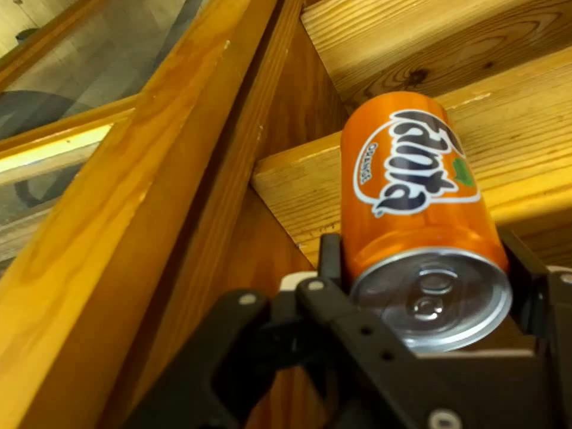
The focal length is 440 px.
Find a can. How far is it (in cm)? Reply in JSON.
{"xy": [423, 251], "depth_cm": 13.4}
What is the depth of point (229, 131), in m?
0.27
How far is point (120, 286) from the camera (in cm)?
15.6
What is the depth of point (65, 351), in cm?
13.0
